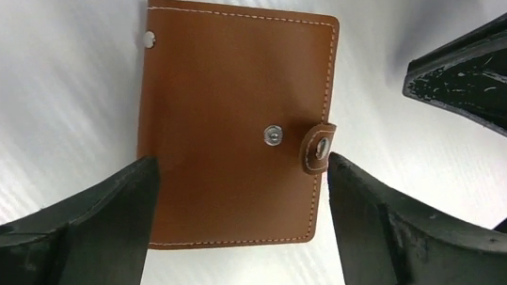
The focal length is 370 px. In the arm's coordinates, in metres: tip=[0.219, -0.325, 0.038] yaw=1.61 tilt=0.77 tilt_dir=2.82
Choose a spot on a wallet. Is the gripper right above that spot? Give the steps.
Wallet: at (235, 128)
Where the gripper would land: (232, 156)
Error right in the image: about 0.002 m
Error up in the image: about 0.013 m
Image right, in the arm's axes = (cos(yaw), sin(yaw)) = (cos(1.61), sin(1.61)) = (-0.039, 0.999)
Image up, in the arm's axes = (-sin(yaw), cos(yaw)) = (-0.999, -0.039)
Move = error right * image right + error up * image up = 0.002 * (-0.039, 0.999) + 0.013 * (-0.999, -0.039) = (-0.013, 0.001) m
Target = tip + move = (0.219, -0.325) + (-0.013, 0.001) = (0.206, -0.324) m
Distance to move = sqrt((-0.013)^2 + 0.001^2) = 0.013 m
Lined up (within 0.02 m)? 0.013 < 0.02, so yes
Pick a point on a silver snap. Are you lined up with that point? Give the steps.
Silver snap: at (273, 134)
Where the gripper would land: (232, 156)
Error right in the image: about 0.018 m
Error up in the image: about 0.009 m
Image right, in the arm's axes = (cos(yaw), sin(yaw)) = (cos(1.61), sin(1.61)) = (-0.039, 0.999)
Image up, in the arm's axes = (-sin(yaw), cos(yaw)) = (-0.999, -0.039)
Move = error right * image right + error up * image up = 0.018 * (-0.039, 0.999) + 0.009 * (-0.999, -0.039) = (-0.010, 0.018) m
Target = tip + move = (0.219, -0.325) + (-0.010, 0.018) = (0.209, -0.307) m
Distance to move = sqrt((-0.010)^2 + 0.018^2) = 0.021 m
Lined up (within 0.02 m)? 0.021 >= 0.02, so no
